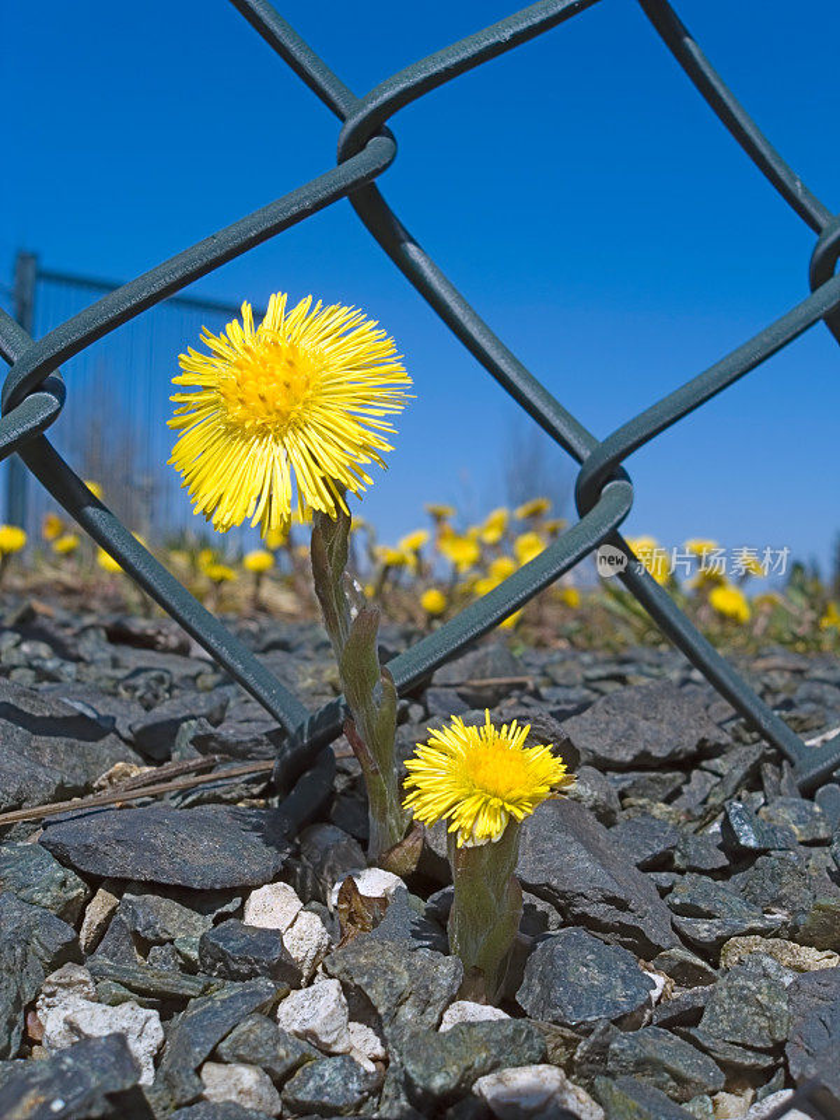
What distance is the yellow coltsfoot flower @ column 483, row 832 from the camera at? Roughly is fine.
approximately 8 inches
Tell me the distance between the point at column 811, row 788 and the dark gray stone @ column 174, row 844. Roughly is fine.
approximately 4 inches
How far is the white pebble @ column 108, row 1024 to the scaly flower stem @ column 360, row 683? Roughly is fine.
approximately 2 inches
Depth to the scaly flower stem @ column 360, row 683, please. Roughly is fine.
approximately 8 inches
From where this photo was taken, how far away is the dark gray stone @ column 174, row 844? Roughly is fine.
approximately 9 inches
